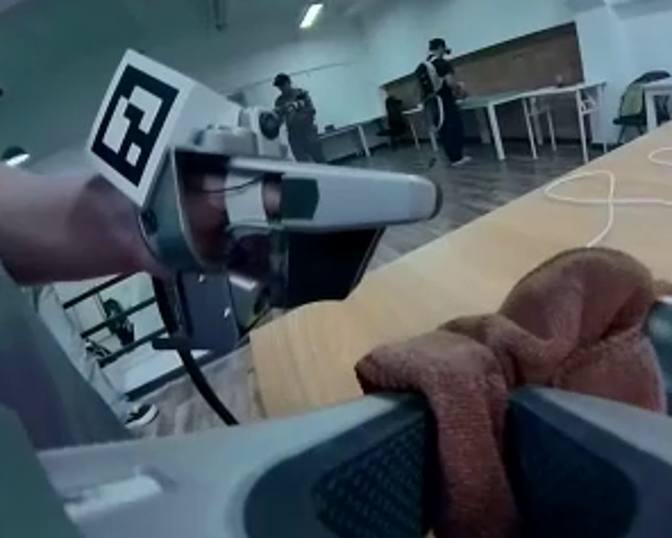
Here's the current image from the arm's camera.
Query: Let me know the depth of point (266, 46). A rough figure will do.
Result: approximately 18 feet
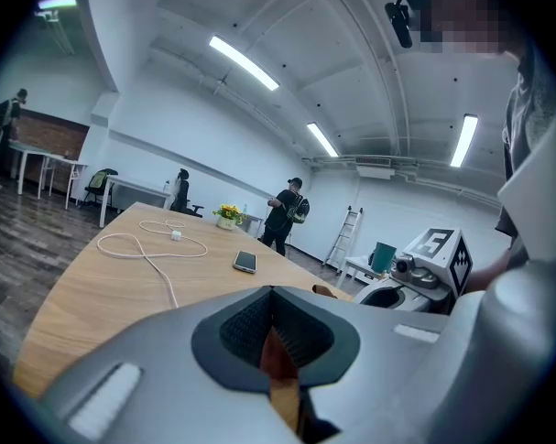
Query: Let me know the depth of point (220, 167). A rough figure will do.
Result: approximately 9 feet
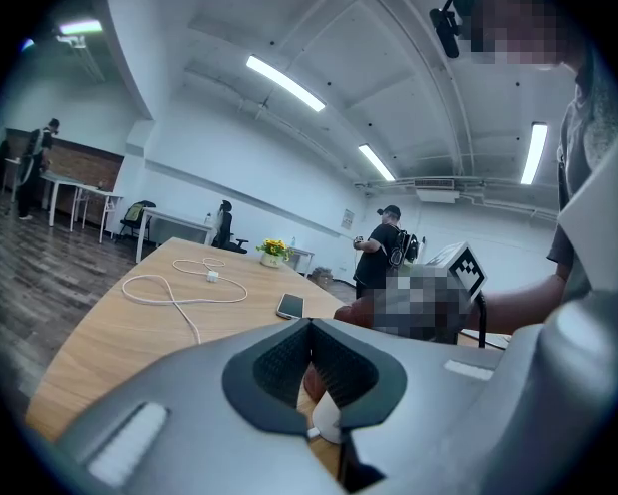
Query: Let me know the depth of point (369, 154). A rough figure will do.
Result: approximately 8 feet
